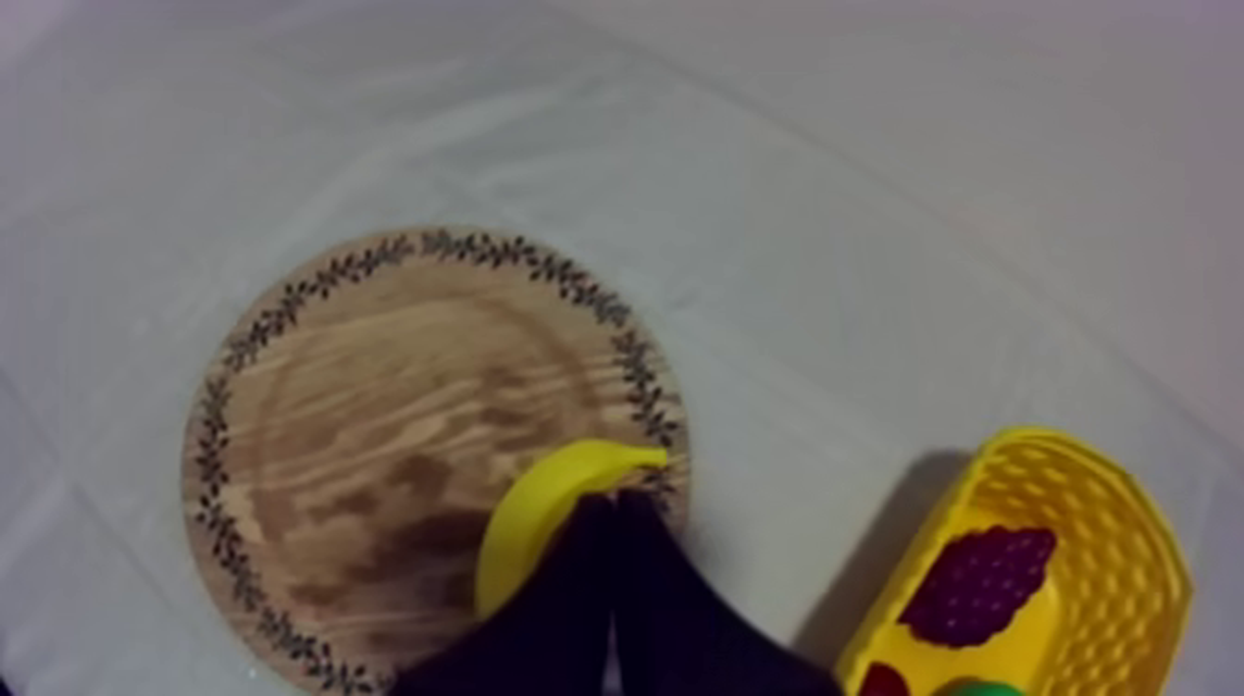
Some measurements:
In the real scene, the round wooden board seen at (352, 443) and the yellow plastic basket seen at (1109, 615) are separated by 472 mm, point to point.
